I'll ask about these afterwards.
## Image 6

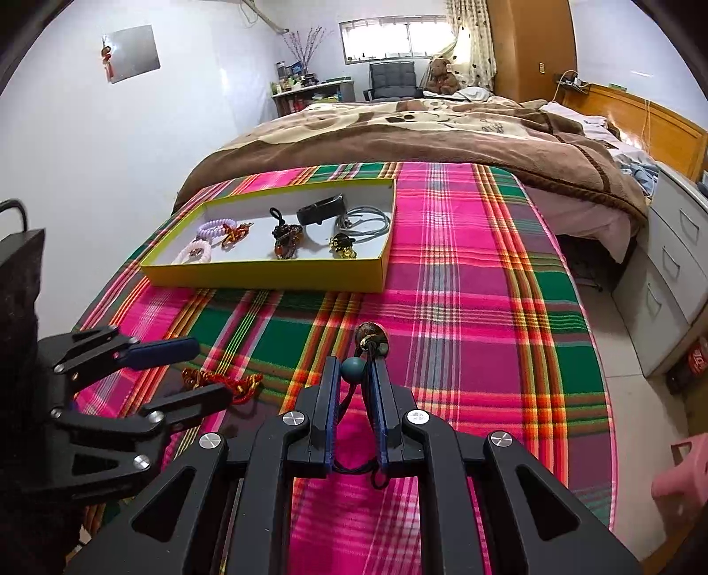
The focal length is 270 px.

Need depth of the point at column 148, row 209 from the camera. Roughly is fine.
122 cm.

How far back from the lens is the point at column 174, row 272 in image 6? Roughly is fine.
24 cm.

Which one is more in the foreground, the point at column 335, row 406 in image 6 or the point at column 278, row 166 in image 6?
The point at column 335, row 406 in image 6.

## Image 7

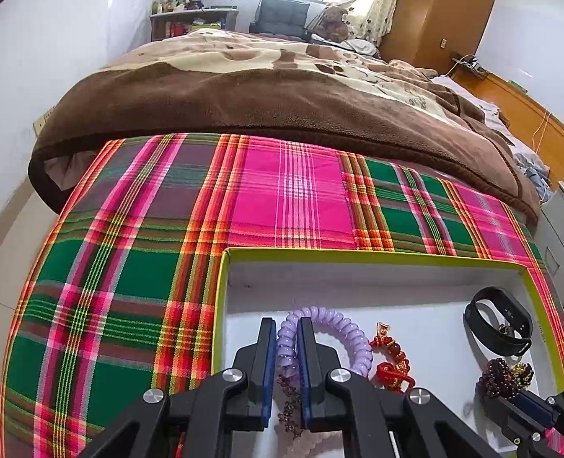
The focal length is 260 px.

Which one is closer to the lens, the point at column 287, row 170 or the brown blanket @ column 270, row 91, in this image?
The point at column 287, row 170.

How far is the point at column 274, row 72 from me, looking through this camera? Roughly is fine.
58 cm.

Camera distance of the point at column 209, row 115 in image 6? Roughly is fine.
148 cm.

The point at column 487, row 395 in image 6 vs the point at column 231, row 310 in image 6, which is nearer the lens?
The point at column 487, row 395 in image 6.

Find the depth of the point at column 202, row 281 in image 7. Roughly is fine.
15 cm.

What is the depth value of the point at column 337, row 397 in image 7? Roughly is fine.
7 cm.

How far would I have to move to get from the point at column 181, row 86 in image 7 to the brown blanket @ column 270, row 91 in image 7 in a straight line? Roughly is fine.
20 cm.

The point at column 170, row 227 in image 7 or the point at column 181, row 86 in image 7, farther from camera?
The point at column 181, row 86 in image 7.

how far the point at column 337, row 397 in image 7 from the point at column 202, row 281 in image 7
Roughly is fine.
11 cm.

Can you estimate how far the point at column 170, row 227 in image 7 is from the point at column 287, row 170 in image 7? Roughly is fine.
12 cm.

